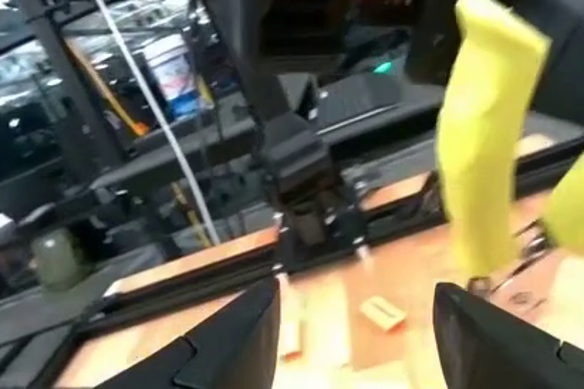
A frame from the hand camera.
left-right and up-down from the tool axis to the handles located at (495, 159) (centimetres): 3 right, 3 up
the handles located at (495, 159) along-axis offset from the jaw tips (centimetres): 1
